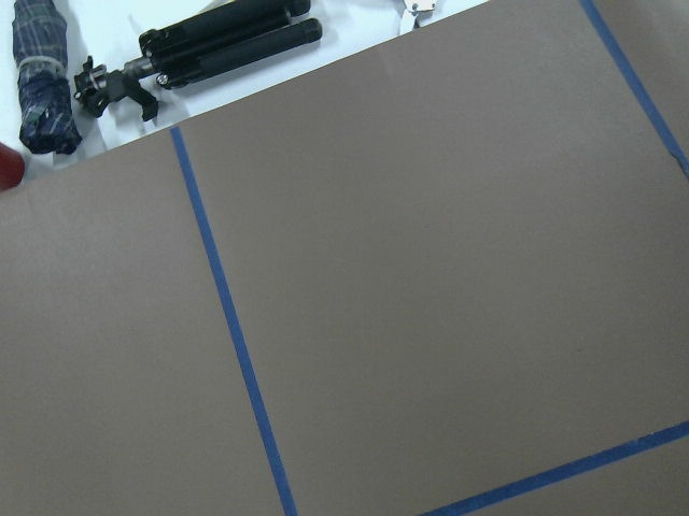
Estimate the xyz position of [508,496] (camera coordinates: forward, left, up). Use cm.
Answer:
(38.5, -12.6, -18.2)

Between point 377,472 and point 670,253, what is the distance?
0.297 metres

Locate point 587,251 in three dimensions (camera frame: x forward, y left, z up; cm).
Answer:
(41.6, -20.1, 0.8)

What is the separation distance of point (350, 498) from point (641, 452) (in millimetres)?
226

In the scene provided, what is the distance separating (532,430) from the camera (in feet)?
1.288

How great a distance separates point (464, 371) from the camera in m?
0.408

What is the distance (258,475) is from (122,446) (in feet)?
0.402

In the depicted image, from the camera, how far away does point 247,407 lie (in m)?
0.422

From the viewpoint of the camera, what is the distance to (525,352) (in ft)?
1.329

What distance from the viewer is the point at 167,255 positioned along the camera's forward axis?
45.9 cm

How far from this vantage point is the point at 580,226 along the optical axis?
42.1cm

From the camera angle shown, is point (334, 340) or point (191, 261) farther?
point (191, 261)

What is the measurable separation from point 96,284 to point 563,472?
42.8cm

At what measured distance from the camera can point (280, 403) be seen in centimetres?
42.0

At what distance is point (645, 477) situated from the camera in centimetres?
37.6

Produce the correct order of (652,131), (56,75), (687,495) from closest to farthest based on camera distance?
(687,495) < (652,131) < (56,75)

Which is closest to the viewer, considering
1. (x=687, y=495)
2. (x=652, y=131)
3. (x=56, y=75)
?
(x=687, y=495)

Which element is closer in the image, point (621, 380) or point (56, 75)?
point (621, 380)

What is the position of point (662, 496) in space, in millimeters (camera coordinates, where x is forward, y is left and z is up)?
(372, -238, -177)

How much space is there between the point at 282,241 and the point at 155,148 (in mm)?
159

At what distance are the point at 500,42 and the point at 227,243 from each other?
1.025 feet

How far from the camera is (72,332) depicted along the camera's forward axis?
45.4cm

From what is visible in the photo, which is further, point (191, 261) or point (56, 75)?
point (56, 75)
